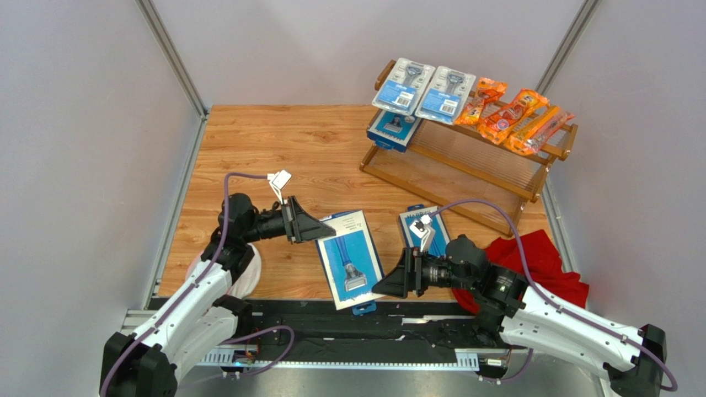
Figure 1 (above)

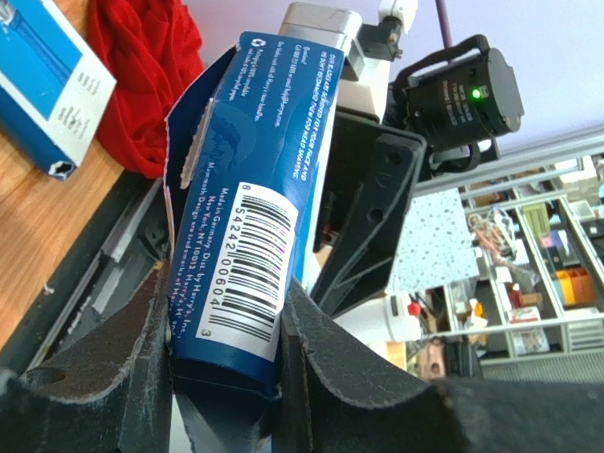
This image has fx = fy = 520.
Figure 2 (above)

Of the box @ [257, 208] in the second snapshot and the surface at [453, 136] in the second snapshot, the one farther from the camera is the surface at [453, 136] in the second snapshot.
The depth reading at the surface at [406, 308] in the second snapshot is three feet.
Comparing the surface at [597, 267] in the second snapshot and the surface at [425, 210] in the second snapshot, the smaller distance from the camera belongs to the surface at [425, 210] in the second snapshot.
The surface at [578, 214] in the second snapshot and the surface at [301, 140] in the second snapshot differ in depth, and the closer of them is the surface at [301, 140] in the second snapshot.
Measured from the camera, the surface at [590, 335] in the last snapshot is fourteen feet away.
